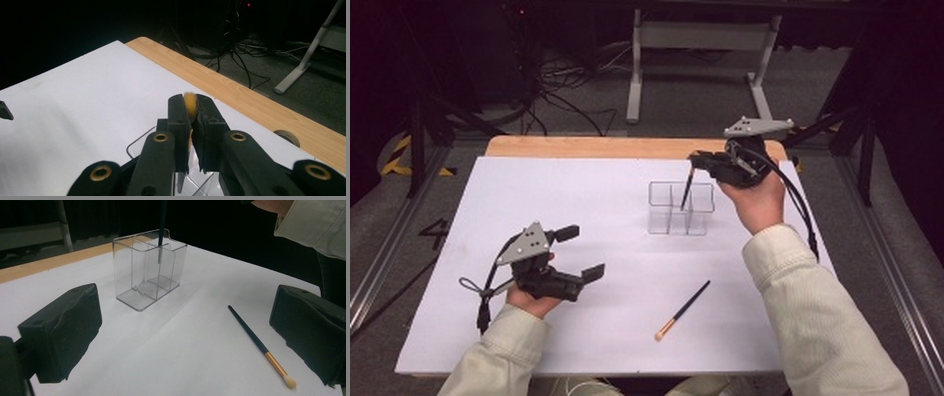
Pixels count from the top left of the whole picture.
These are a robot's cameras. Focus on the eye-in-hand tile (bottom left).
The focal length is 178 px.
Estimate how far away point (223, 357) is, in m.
0.23
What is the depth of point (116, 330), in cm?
24.9
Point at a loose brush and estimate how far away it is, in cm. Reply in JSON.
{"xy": [257, 341], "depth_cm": 25.7}
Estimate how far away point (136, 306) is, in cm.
29.1
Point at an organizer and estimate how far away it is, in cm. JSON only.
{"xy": [148, 274], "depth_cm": 26.2}
